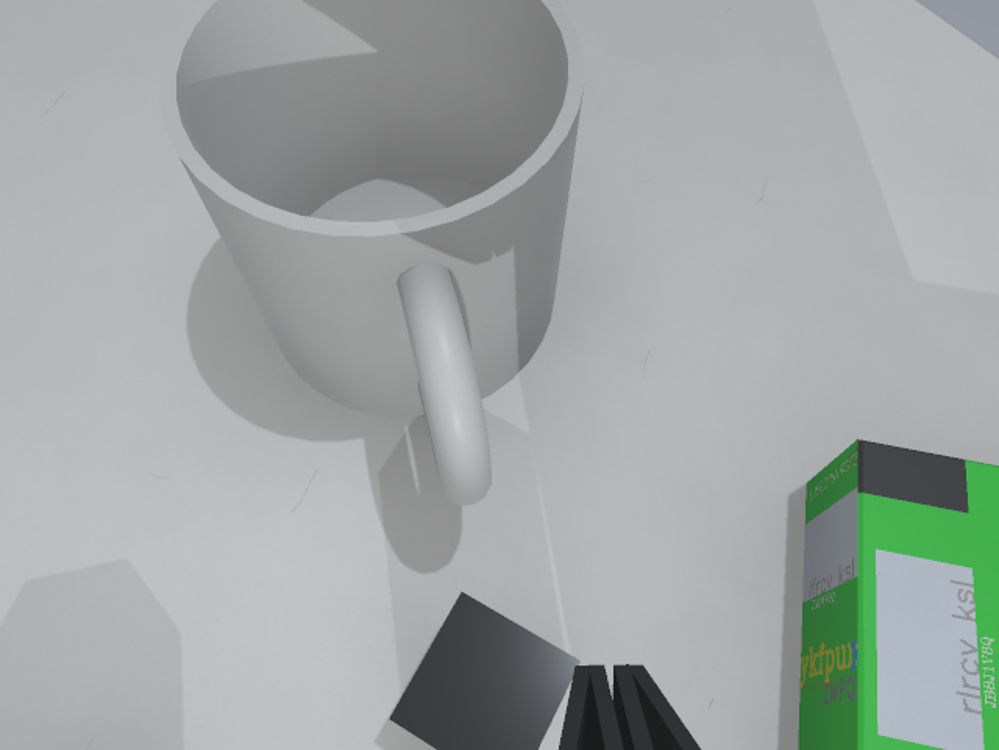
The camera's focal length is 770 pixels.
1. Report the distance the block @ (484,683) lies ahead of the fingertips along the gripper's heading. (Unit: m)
0.058 m
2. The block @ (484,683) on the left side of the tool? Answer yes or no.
Yes
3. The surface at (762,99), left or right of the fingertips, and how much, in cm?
7.5 cm to the right
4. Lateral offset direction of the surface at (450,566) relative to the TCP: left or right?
Left
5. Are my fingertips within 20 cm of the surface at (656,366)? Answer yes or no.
Yes
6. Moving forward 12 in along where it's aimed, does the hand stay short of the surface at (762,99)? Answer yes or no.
No
